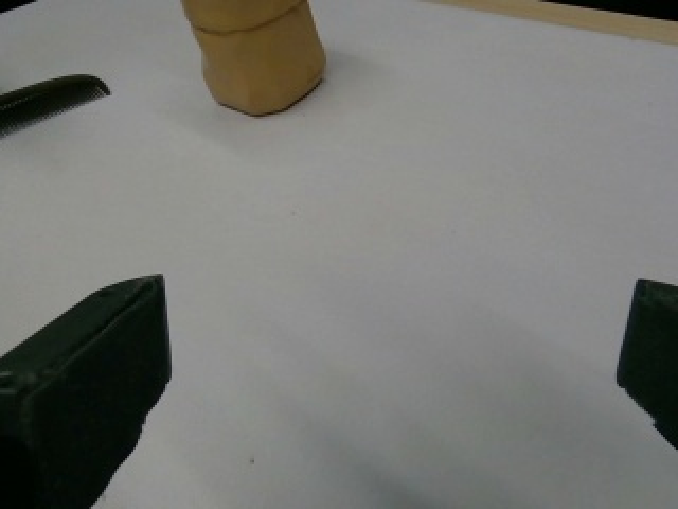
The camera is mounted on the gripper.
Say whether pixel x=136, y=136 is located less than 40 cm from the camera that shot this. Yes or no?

yes

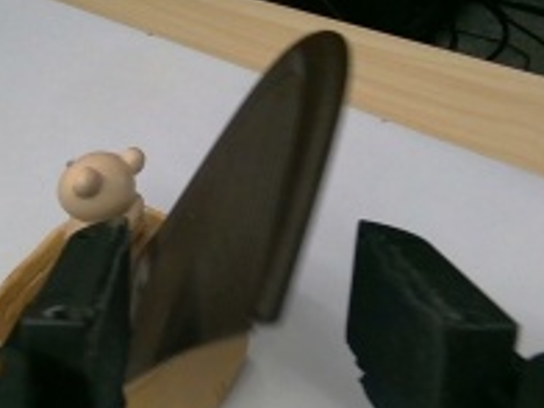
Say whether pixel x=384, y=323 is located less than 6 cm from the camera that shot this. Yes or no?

no

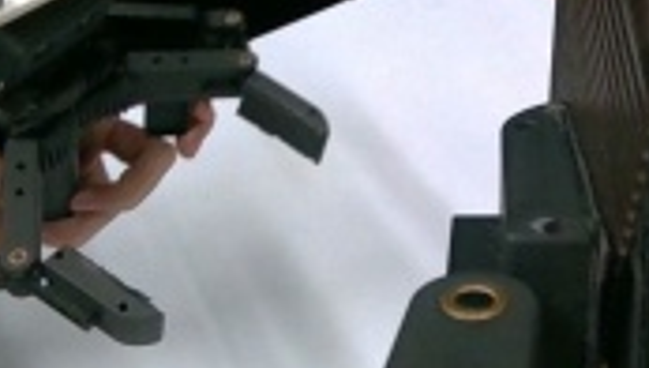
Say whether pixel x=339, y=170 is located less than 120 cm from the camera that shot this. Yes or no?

yes

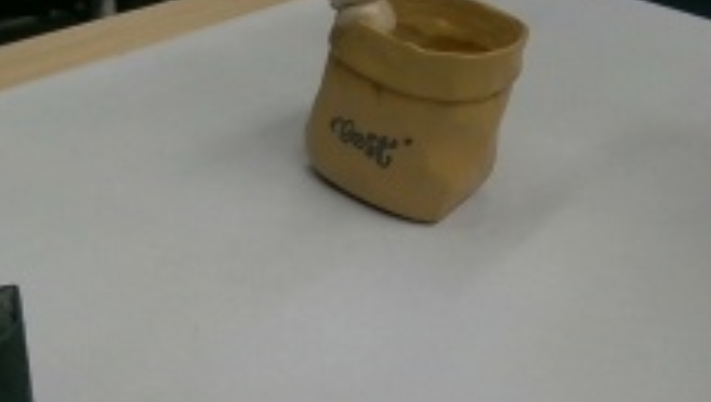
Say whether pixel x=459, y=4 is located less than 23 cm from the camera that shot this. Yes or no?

no

